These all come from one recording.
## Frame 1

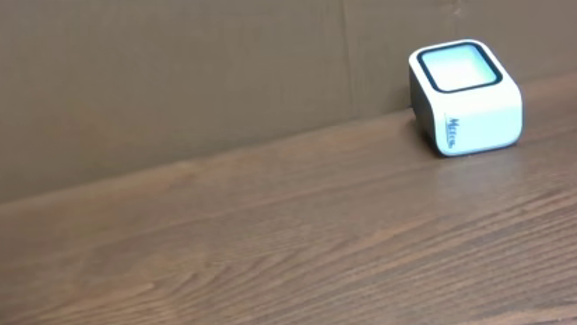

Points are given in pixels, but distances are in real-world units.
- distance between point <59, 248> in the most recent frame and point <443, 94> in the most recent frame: 0.44 m
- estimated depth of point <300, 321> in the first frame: 0.32 m
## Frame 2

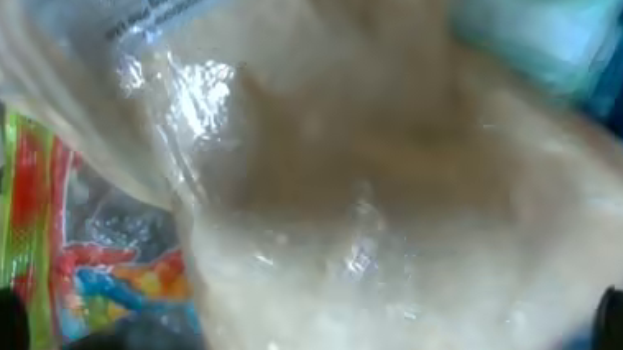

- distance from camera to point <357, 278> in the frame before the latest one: 0.35 m
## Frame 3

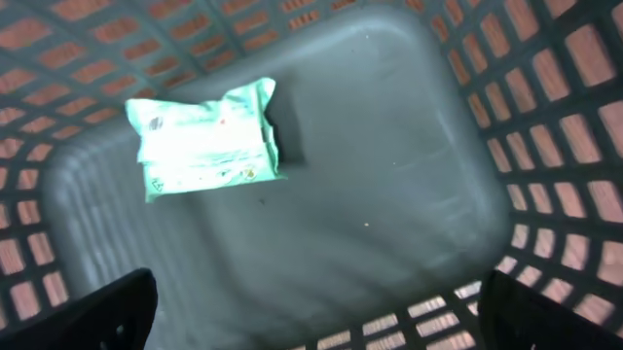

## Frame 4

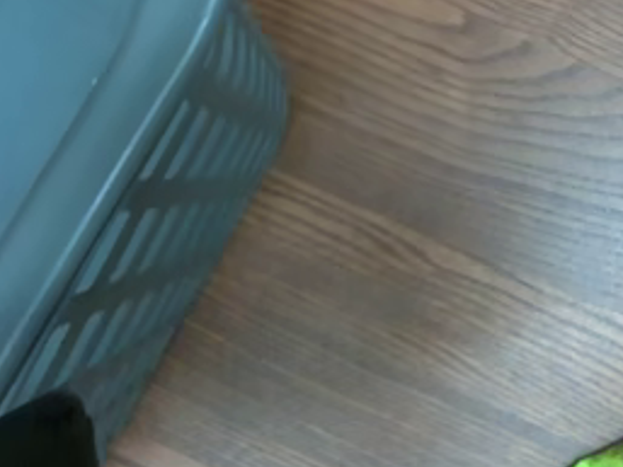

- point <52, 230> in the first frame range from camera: 0.51 m
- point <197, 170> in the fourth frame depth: 0.29 m
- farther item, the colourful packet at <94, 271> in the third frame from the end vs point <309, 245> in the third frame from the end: the colourful packet at <94, 271> in the third frame from the end
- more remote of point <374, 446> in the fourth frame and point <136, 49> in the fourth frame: point <374, 446> in the fourth frame
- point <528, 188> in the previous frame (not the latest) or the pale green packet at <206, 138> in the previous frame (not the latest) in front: point <528, 188> in the previous frame (not the latest)
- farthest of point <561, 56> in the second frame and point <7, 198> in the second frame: point <7, 198> in the second frame
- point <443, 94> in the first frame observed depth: 0.49 m
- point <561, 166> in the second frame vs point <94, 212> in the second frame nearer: point <561, 166> in the second frame
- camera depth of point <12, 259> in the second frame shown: 0.21 m
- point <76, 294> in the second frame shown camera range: 0.22 m
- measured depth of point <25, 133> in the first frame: 0.59 m
